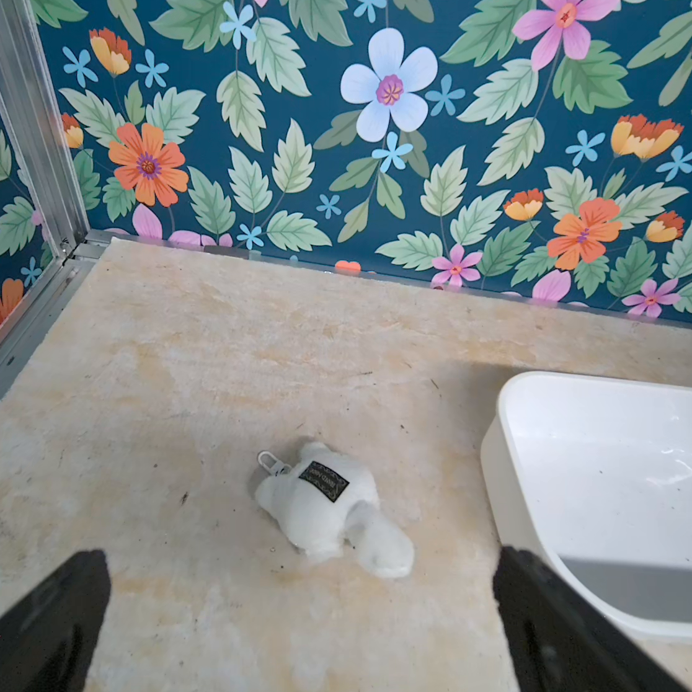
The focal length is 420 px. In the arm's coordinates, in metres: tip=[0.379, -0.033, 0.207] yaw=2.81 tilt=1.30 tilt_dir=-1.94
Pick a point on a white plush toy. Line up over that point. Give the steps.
White plush toy: pixel (330, 508)
Where the gripper would land: below the picture
Gap right in the picture ≈ 0.028 m
Gap up in the picture ≈ 0.085 m
Picture right, in the arm's axes = (cos(yaw), sin(yaw)) = (cos(2.81), sin(2.81)) = (-0.946, 0.326)
Picture up, in the arm's axes = (-sin(yaw), cos(yaw)) = (-0.326, -0.946)
Move = gap right * picture right + gap up * picture up = 0.028 * (-0.946, 0.326) + 0.085 * (-0.326, -0.946) = (-0.054, -0.071) m
Target = tip + move = (0.379, -0.033) + (-0.054, -0.071) = (0.325, -0.104) m
Distance to move = sqrt((-0.054)^2 + (-0.071)^2) = 0.089 m
Lined up before the move (within 0.02 m)? 0.089 >= 0.02, so no
